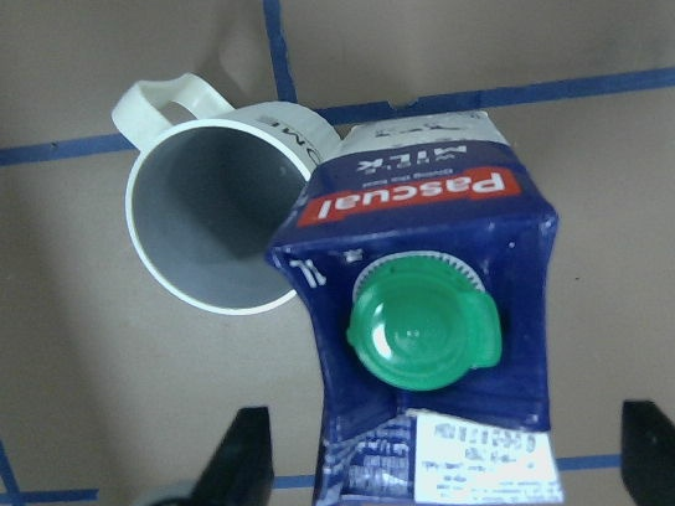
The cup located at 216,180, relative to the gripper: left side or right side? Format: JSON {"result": "left"}
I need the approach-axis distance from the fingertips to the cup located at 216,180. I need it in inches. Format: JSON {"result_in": 6.0}
